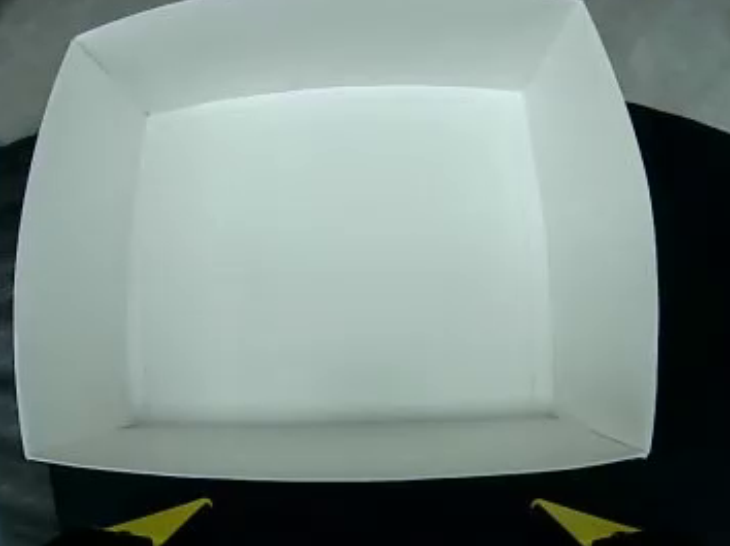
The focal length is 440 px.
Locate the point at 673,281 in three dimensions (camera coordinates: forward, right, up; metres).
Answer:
(0.349, 0.299, 0.005)

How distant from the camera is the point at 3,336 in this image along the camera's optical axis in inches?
13.99

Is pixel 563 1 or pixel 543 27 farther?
pixel 543 27

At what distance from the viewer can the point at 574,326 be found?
0.991 feet

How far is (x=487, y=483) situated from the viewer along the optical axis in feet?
1.055

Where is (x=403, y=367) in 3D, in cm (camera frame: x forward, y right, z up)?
(33.8, 3.0, -7.5)

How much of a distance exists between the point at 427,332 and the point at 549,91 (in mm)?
229

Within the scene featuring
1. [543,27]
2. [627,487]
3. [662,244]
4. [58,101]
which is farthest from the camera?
[662,244]

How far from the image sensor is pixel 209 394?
33.6 cm

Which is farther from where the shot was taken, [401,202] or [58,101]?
[401,202]

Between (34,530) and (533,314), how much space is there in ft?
1.871

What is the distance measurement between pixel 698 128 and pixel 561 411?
0.374 metres

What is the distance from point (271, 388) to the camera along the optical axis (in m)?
0.336

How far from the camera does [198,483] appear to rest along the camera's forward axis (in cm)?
32.5

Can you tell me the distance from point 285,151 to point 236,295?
132mm

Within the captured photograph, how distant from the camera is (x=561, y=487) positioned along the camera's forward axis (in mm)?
319

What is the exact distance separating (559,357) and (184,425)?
31.3 cm

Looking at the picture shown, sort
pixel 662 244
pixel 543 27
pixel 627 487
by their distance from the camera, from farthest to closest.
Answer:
pixel 662 244
pixel 627 487
pixel 543 27

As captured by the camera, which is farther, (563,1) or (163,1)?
(163,1)

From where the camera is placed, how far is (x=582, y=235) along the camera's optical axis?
0.288 meters

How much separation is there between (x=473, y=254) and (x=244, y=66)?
0.826ft

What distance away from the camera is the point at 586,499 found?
0.316m

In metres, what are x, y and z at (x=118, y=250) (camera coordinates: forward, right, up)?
(0.339, -0.214, 0.027)
